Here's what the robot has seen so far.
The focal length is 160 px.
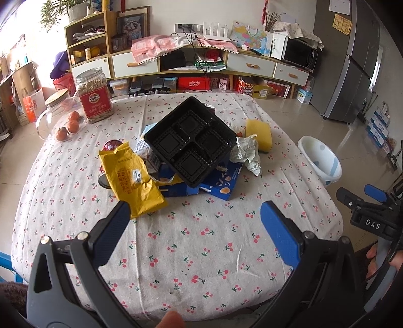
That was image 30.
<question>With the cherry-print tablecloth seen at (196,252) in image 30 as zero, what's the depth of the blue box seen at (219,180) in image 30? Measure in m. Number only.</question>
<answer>0.061</answer>
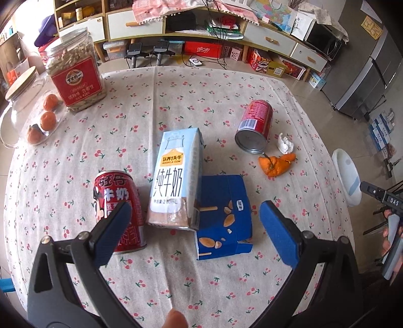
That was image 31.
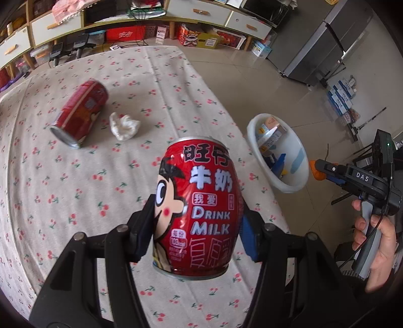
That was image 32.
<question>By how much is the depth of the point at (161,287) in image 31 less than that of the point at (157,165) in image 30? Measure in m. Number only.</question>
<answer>0.126</answer>
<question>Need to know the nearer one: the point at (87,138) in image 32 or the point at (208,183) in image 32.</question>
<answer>point at (208,183) in image 32</answer>
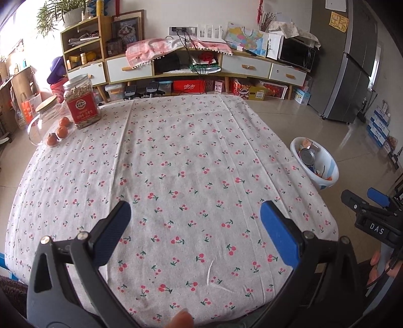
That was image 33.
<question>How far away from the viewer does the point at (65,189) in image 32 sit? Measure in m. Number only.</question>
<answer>0.141</answer>
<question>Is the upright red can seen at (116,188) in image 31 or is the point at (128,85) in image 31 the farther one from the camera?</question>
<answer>point at (128,85) in image 31</answer>
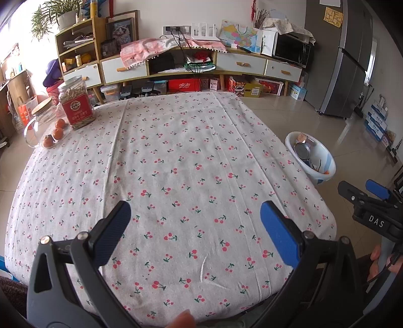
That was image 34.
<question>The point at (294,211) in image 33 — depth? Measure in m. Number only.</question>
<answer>0.227</answer>
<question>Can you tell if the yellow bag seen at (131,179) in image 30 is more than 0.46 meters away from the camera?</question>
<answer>No</answer>
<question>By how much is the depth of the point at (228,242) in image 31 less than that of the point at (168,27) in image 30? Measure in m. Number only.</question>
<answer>0.835</answer>
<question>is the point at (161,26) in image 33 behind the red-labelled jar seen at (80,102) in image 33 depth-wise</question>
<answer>Yes</answer>
